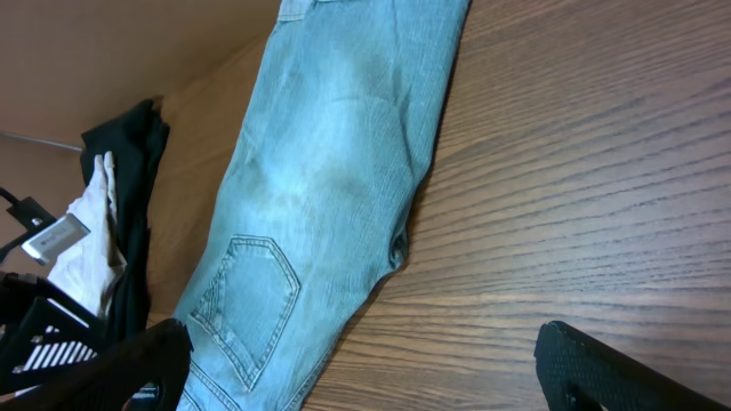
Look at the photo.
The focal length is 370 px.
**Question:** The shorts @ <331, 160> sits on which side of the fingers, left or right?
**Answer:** From what I can see, left.

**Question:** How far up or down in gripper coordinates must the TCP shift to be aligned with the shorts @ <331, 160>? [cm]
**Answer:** You'd move 4.2 cm down.

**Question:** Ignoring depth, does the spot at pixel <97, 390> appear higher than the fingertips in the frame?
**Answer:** No.

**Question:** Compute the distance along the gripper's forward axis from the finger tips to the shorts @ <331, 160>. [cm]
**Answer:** Something like 27.9 cm.

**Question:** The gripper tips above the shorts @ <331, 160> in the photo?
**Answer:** No.

